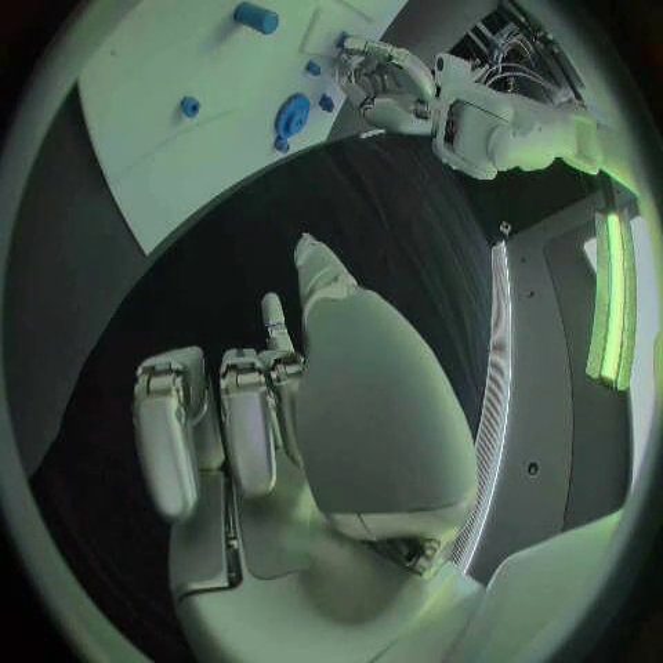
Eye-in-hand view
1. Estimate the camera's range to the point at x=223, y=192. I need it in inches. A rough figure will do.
I'd estimate 9 inches.
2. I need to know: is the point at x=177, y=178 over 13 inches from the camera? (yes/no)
no
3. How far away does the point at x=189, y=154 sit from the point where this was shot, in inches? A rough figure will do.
Somewhere near 5 inches.
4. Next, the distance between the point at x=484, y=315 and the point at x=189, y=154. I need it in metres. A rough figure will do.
Somewhere around 2.08 metres.
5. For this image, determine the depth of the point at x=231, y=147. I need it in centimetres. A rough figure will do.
Somewhere near 17 centimetres.
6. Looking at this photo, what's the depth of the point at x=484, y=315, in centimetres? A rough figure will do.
Roughly 140 centimetres.
